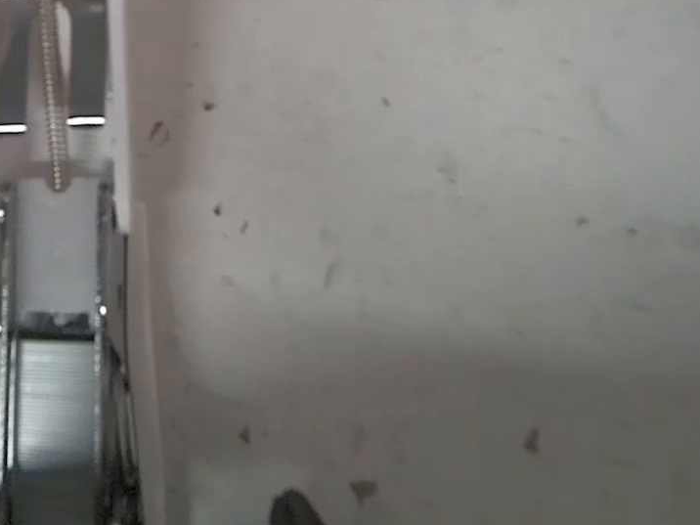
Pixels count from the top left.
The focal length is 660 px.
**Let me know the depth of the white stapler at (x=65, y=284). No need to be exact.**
0.09 m

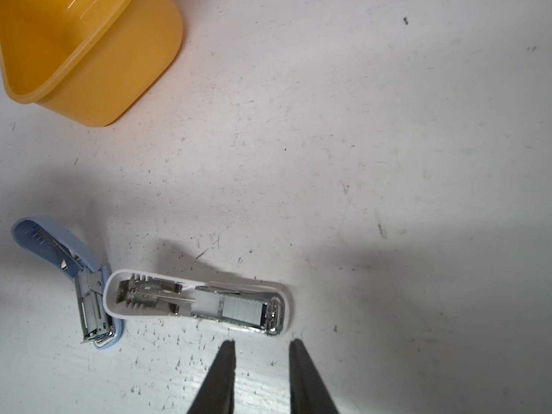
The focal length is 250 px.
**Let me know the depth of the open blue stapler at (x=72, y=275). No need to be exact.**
0.19 m

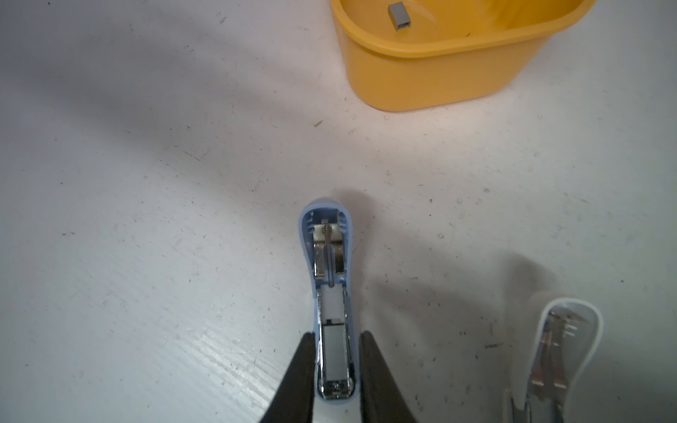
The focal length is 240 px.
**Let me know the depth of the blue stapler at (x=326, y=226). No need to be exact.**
0.12 m

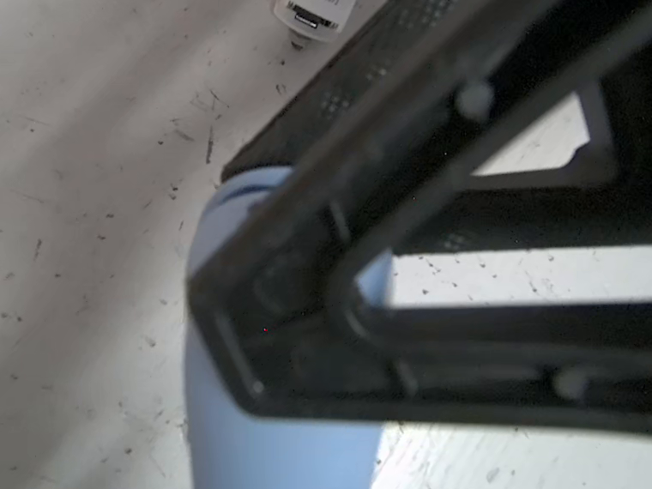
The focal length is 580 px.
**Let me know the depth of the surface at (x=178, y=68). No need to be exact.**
0.18 m

